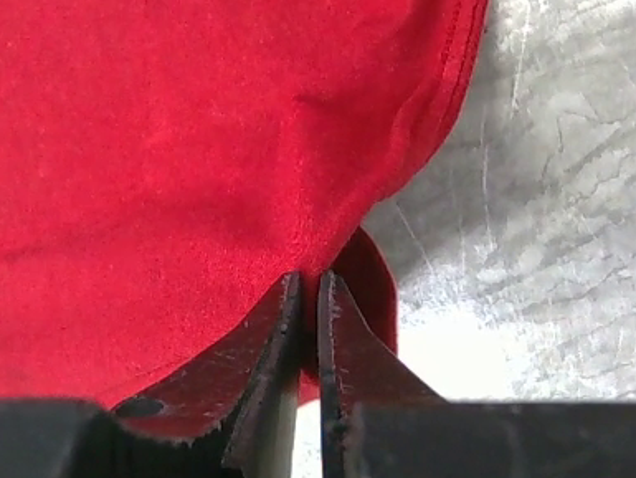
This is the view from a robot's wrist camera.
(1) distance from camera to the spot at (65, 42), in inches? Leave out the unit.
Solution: 10.7
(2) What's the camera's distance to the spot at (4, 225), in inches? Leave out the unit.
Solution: 11.6
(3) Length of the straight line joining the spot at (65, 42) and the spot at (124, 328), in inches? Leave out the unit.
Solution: 4.8
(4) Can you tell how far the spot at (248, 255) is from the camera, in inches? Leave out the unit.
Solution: 9.7
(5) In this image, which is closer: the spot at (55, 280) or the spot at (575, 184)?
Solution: spot at (575, 184)
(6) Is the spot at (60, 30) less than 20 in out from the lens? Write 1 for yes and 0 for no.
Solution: 1
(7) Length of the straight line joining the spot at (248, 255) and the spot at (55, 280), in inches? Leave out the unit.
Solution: 3.8
